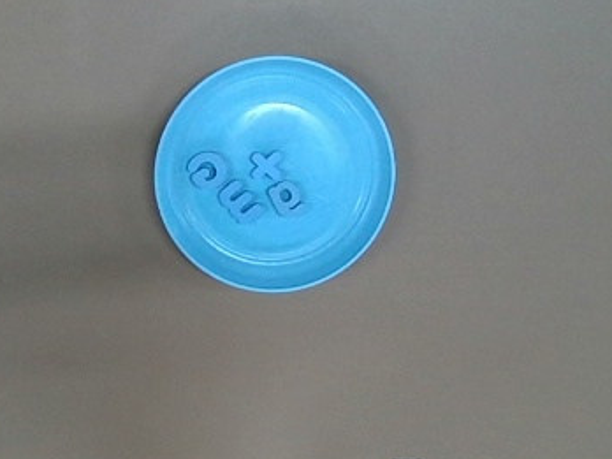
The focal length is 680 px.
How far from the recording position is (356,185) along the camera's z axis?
1.905 ft

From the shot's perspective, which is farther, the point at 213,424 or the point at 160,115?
the point at 213,424

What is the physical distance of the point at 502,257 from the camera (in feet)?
2.051

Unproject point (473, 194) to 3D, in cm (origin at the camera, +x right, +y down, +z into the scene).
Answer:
(14.3, -3.1, 60.6)

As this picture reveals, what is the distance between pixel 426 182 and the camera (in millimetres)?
598

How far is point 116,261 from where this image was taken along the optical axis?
0.585 m

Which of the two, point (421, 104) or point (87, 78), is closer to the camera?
point (87, 78)

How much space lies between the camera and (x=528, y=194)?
2.006 feet

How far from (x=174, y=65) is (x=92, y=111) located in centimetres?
7.9

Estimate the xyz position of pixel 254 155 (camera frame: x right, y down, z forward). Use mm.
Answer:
(-44, -62, 568)

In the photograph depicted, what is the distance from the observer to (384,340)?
2.080ft

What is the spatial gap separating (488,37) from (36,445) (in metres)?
0.545

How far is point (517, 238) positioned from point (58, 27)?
1.410 ft

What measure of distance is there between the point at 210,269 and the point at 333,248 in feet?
0.350

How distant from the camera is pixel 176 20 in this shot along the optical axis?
0.538 m

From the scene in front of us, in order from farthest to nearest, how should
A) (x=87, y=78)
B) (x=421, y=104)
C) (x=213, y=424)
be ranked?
1. (x=213, y=424)
2. (x=421, y=104)
3. (x=87, y=78)

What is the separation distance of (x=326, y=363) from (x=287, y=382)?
0.132 feet

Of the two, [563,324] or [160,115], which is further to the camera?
[563,324]

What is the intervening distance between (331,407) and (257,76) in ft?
1.028

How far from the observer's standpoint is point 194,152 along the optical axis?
0.561 metres

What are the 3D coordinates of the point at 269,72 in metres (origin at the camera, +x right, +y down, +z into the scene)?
(-0.030, -0.126, 0.547)

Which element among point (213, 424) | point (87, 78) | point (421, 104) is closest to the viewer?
point (87, 78)

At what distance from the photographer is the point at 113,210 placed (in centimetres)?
57.3
